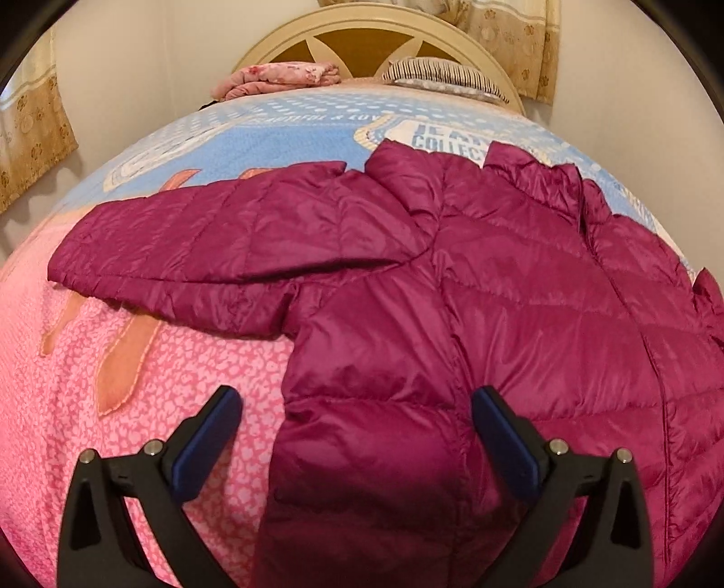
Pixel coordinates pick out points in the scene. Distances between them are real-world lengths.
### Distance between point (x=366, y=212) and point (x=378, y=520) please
5.4 inches

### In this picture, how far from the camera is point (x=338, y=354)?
3.6 inches

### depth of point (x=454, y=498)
2.6 inches

